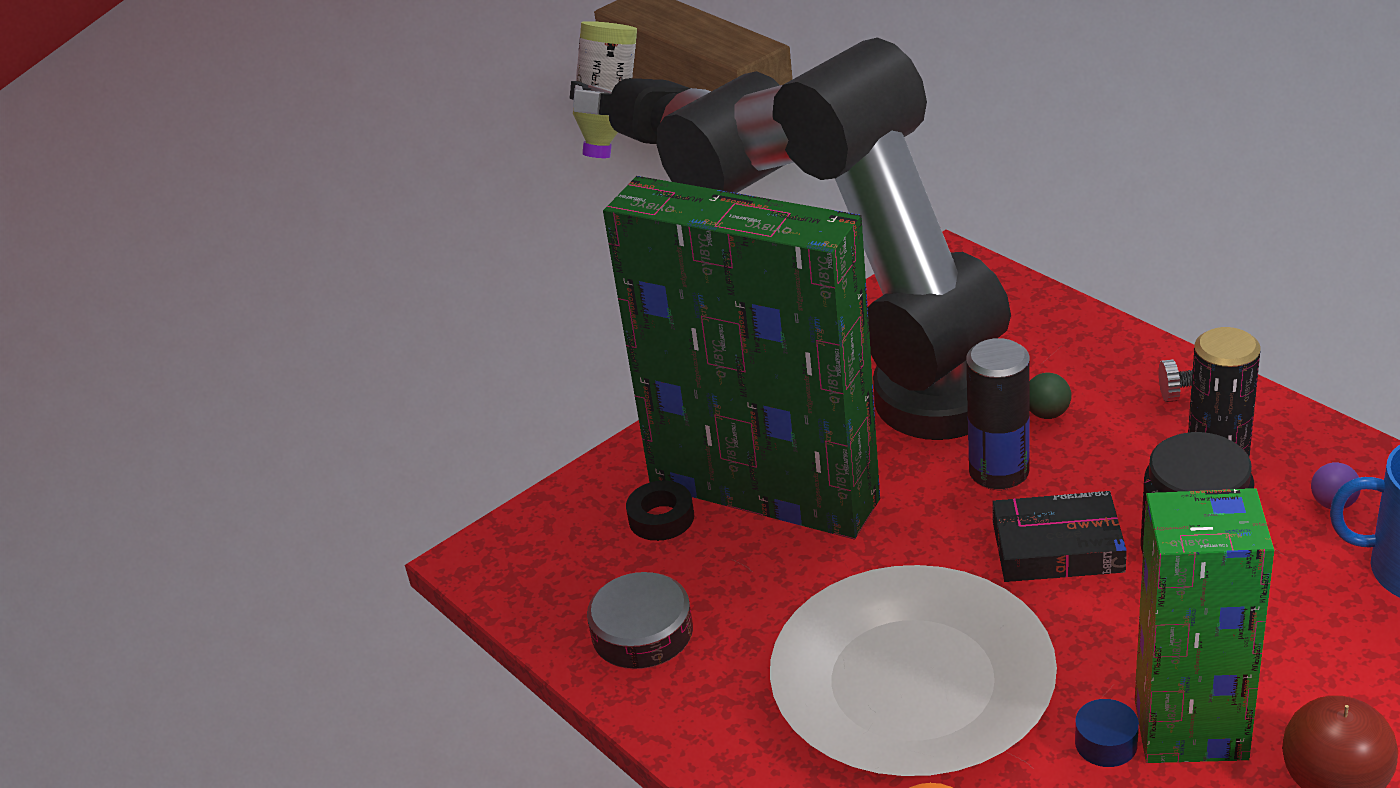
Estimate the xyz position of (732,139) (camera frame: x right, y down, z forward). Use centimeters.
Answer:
(2.9, -22.8, 157.6)

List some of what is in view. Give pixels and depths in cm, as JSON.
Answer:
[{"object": "ball", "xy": [1332, 482], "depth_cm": 146.5}]

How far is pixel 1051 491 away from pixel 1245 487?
0.198 metres

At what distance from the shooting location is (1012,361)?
1.481 metres

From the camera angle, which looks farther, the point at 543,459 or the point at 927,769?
the point at 543,459

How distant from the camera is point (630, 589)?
1.458 metres

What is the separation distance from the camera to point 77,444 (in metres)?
2.882

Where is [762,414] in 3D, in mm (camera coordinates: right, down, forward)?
(53, 17, 1486)

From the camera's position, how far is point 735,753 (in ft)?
4.436

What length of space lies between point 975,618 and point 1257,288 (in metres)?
1.625

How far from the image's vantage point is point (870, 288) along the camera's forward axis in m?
1.823

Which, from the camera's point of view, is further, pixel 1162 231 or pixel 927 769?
pixel 1162 231

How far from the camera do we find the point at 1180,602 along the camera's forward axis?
3.927 ft

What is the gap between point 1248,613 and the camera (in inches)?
47.23

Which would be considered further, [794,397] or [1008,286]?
[1008,286]

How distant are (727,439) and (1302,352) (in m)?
1.497

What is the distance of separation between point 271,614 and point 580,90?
43.12 inches

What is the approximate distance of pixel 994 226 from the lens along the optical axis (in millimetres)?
3085
